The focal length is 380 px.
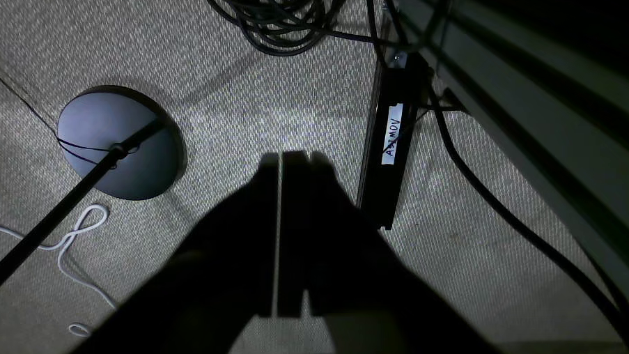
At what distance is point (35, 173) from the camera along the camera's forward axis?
100.5 centimetres

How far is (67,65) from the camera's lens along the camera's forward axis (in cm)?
84.4

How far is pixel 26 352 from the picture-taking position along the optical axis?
1.51m

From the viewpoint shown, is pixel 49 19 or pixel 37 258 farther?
pixel 37 258

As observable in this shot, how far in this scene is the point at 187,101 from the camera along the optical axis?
88.7 centimetres

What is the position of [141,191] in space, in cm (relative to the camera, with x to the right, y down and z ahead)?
(-47.1, 3.9, 100.6)

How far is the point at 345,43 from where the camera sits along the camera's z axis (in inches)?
32.09

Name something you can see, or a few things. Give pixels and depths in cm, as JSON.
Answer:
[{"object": "carpet", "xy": [51, 14], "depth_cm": 78.7}]

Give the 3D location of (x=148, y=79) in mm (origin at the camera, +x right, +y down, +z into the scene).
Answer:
(-382, -222, 861)

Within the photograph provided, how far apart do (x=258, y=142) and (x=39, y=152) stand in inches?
23.29

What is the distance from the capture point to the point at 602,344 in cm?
135.3

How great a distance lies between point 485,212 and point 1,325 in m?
1.82

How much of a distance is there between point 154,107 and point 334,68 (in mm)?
434

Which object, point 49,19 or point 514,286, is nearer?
point 49,19

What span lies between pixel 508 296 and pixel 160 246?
112.0cm

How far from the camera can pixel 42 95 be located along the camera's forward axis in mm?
882

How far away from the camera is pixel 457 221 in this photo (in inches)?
41.83
